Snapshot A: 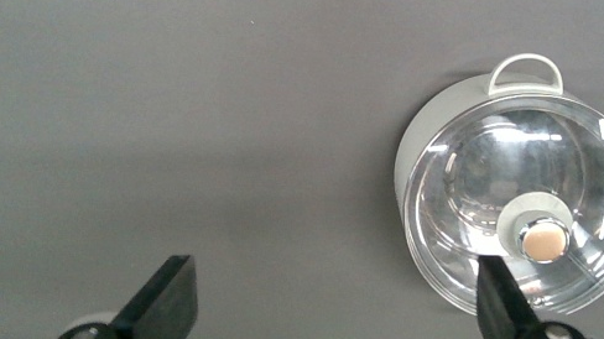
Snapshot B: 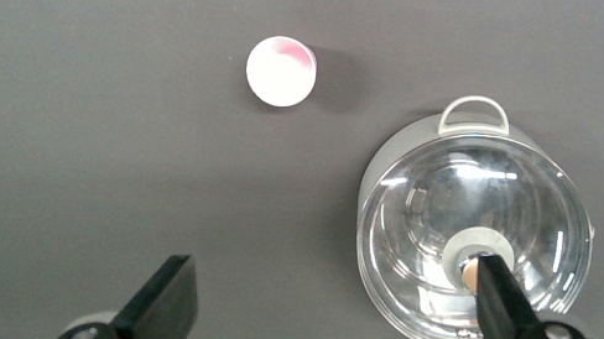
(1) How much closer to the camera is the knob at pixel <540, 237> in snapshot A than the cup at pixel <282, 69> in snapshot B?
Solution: 13.1 cm
